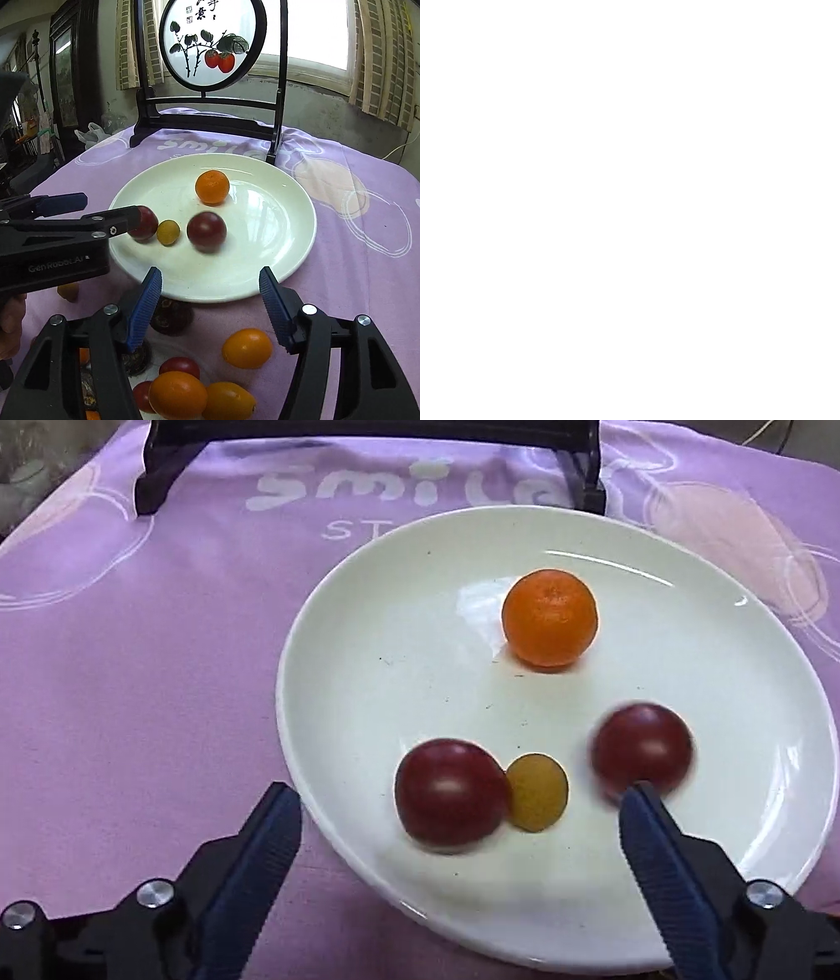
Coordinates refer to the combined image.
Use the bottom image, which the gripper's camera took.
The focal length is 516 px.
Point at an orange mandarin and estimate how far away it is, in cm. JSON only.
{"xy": [549, 618], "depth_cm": 22.9}
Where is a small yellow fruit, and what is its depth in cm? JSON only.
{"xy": [536, 791], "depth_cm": 18.1}
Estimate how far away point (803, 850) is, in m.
0.156
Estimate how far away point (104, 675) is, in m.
0.219
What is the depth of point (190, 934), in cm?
6.5
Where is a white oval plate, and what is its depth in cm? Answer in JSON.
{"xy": [724, 828], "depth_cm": 19.1}
